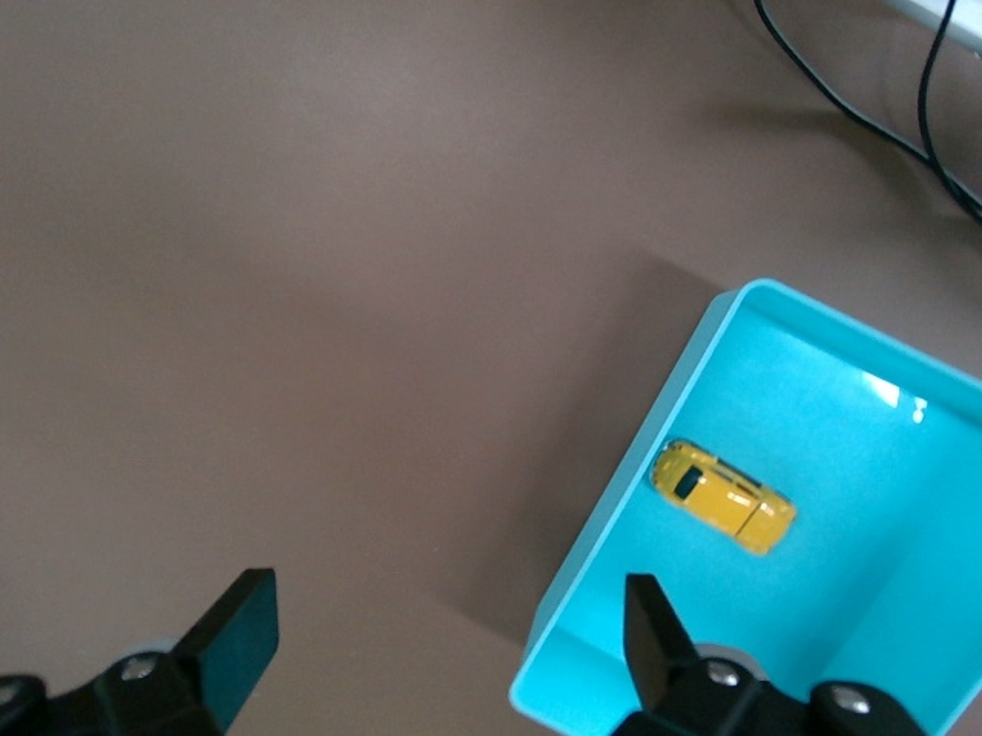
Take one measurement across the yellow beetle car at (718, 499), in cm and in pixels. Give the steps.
Actual size ≈ 4.3 cm
Edge pixels: (706, 520), (736, 470)
Apparent size = sqrt((736 - 706)^2 + (520 - 470)^2) = 58 px
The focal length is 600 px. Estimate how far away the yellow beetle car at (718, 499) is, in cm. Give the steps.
Distance = focal length * actual size / apparent size = 600 * 4.3 / 58 = 44.5 cm
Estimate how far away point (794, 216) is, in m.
0.416
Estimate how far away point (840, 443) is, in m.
0.437
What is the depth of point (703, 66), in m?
0.409
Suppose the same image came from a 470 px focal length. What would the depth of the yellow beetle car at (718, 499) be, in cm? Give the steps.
Distance = focal length * actual size / apparent size = 470 * 4.3 / 58 = 34.8 cm
